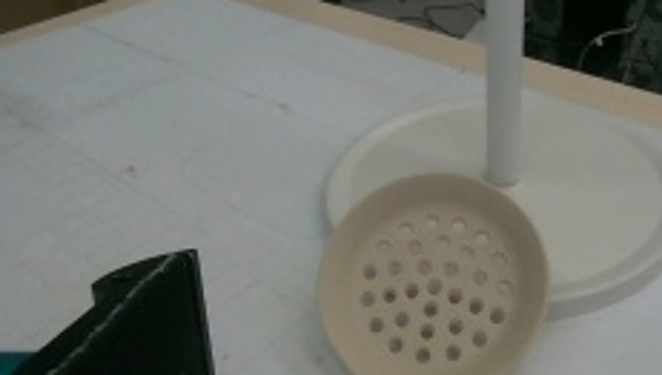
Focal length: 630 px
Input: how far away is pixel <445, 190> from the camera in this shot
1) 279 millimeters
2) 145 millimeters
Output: 1
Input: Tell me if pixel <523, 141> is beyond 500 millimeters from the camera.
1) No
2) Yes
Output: 1
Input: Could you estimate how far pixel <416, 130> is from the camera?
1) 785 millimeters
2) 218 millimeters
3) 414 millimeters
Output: 3
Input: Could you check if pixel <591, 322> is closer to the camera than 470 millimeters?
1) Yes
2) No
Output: 1
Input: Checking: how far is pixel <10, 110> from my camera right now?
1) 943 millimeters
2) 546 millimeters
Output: 2
